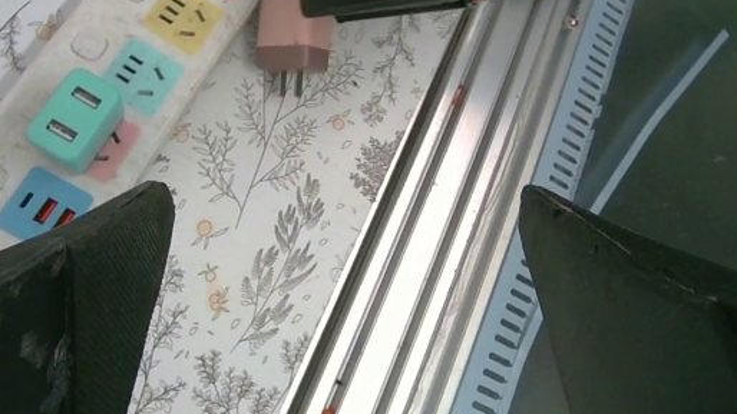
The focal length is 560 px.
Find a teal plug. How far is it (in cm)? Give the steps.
Location: (83, 109)
Opposite edges: (50, 158), (104, 82)
Size in the image = √((104 − 50)² + (158 − 82)²) = 93 px
True size ≈ 4.1 cm
Depth = focal length × true size / size in the image = 560 × 4.1 / 93 = 24.7 cm
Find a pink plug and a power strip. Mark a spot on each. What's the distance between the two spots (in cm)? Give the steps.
Pink plug: pixel (294, 43), depth ≈ 33.2 cm
Power strip: pixel (151, 29), depth ≈ 31.2 cm
Difference across the image ≈ 7.9 cm
Depth difference = 33.2 − 31.2 = 2.0 cm
Straight-line distance = √(difference across the image² + depth difference²) = √(7.9² + 2.0²) = 8.1 cm
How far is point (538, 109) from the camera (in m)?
0.423
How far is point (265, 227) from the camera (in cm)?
34.1
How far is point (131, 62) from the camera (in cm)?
30.5
